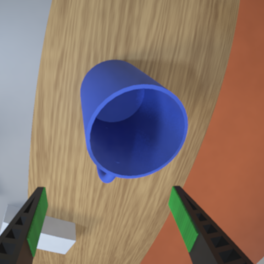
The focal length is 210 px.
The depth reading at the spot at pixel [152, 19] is 0.229 meters.
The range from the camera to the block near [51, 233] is 0.311 meters.
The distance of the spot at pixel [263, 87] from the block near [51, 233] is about 1.414 meters.
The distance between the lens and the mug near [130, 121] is 0.270 meters.
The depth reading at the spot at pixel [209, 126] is 1.198 meters.
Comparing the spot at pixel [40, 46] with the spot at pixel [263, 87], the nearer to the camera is the spot at pixel [40, 46].
